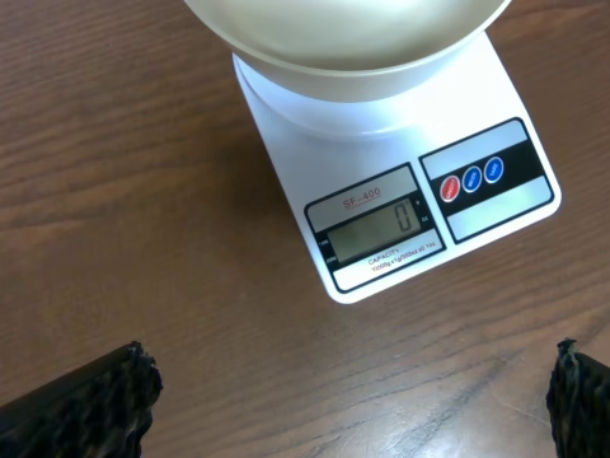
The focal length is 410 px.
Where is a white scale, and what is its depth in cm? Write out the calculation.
Pixel: (417, 173)
Opposite edges: (282, 185), (512, 86)
Size in pixels = sqrt((512 - 282)^2 + (185 - 86)^2) = 250 px
Real size: about 14.9 cm
Depth = focal length * real size / size in pixels = 410 * 14.9 / 250 = 24.4 cm
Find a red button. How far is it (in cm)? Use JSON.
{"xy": [450, 186], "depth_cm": 24.1}
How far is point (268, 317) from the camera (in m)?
0.247
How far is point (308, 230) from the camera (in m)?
0.236
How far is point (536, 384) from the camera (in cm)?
24.2
